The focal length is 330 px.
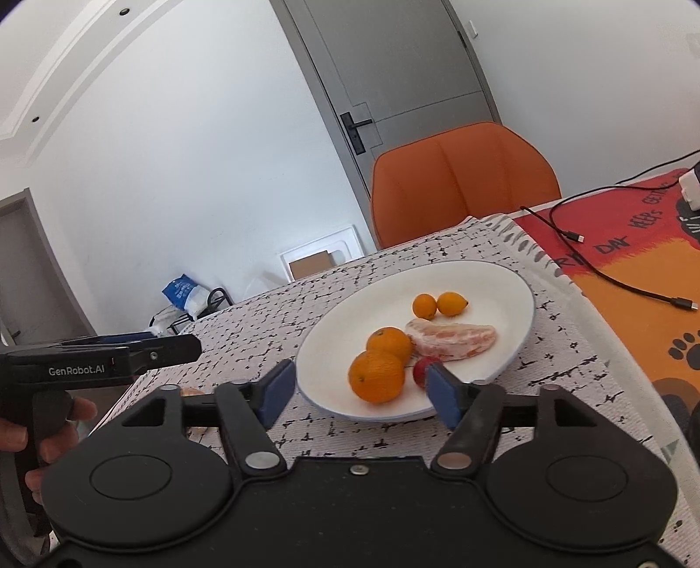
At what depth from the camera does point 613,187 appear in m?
0.43

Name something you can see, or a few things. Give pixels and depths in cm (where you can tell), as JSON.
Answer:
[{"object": "desk", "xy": [357, 275], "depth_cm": 49.6}, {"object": "small red fruit", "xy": [421, 370]}, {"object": "peeled pomelo segment", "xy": [455, 339], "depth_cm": 24.1}, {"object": "white plate", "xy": [503, 284], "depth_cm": 26.6}]

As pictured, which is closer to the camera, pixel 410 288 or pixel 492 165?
pixel 410 288

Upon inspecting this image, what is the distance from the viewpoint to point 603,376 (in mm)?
165

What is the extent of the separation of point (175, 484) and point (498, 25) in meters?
1.53

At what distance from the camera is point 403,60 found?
4.485 ft

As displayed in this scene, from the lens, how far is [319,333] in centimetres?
31.3

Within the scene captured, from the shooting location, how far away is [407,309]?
0.33 m

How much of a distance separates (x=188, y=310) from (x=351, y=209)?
1162mm

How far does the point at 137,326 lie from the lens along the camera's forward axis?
2.19 metres

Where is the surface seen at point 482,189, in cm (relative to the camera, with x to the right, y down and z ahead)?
(30.8, -24.9, 75.2)

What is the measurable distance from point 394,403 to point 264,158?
67.56 inches

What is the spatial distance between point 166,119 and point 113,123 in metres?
0.51

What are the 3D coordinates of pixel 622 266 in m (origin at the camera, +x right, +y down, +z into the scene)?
(0.274, -0.023, 0.259)

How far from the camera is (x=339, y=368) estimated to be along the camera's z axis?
0.28m

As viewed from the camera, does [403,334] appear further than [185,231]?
No

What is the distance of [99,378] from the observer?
0.13 meters

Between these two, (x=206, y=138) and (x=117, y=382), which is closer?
(x=117, y=382)
